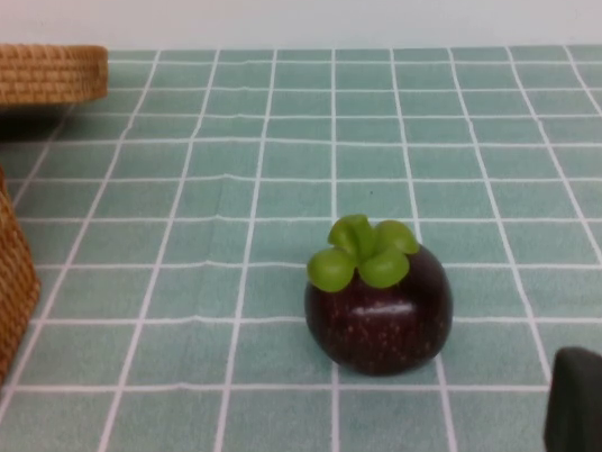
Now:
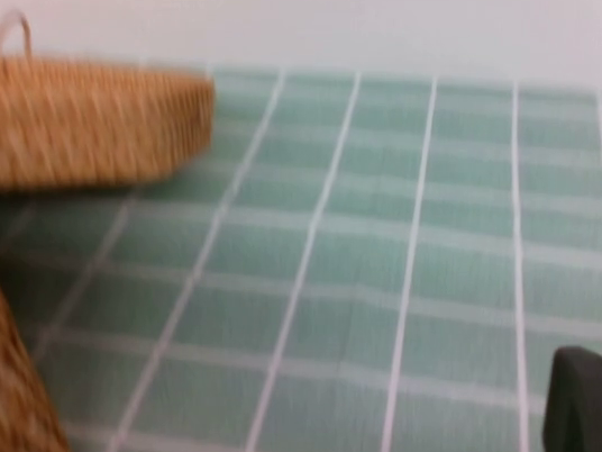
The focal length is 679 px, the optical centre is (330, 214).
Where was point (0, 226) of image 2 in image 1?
out of view
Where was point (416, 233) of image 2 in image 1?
[265, 140]
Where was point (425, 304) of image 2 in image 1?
[272, 178]
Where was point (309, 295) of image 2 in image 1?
[191, 180]
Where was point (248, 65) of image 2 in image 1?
[131, 48]
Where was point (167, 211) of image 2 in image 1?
[80, 144]
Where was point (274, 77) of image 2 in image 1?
[154, 54]
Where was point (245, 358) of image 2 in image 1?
[149, 218]
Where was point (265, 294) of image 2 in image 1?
[160, 184]
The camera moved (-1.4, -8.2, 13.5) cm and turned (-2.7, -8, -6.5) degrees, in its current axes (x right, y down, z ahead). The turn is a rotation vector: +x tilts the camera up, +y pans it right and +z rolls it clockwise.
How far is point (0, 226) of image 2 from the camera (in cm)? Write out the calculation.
Same point in image 1: out of view, so can't triangulate
Depth by eye ≈ 32.8 cm
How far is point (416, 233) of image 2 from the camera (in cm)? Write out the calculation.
Same point in image 1: (265, 140)
Lens distortion: small
Without the rotation = (265, 140) rotated by (2.7, 8, 6.5) degrees = (370, 106)
Parallax in y = 106 − 233 = -127 px
Pixels from centre = 106 − 214 = -108 px
Depth = (focal length × move down − pixels from centre × move ahead) / parallax = (679 × (-8.2) − (-108) × 13.5) / (-127) = (-5567.8 − (-1458)) / (-127) = -4109.8 / (-127) = 32.4 cm
